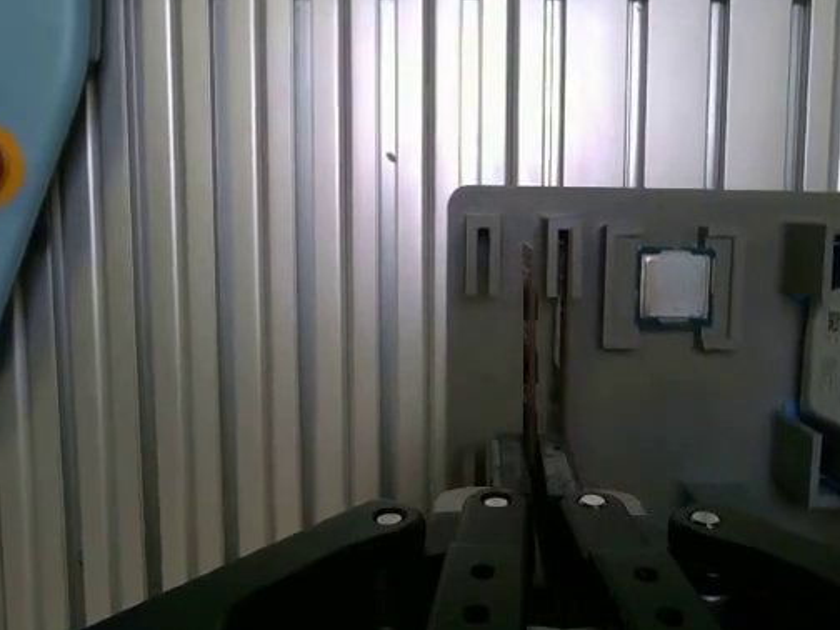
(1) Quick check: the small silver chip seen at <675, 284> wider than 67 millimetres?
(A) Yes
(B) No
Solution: B
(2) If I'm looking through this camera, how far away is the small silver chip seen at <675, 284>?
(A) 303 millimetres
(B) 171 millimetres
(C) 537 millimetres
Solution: A
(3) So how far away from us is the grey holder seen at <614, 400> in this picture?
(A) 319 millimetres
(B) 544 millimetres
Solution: A
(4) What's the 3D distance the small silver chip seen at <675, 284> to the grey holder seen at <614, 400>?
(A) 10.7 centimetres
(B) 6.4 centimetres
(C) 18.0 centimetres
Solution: B
